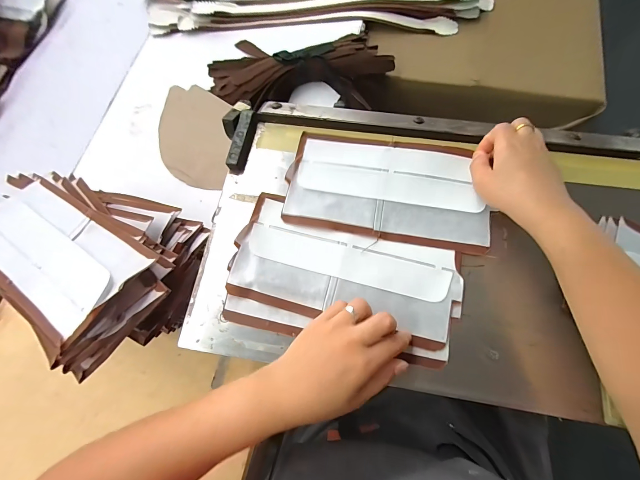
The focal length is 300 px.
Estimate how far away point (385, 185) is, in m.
0.34
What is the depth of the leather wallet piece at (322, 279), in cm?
31.4
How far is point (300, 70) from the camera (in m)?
0.52
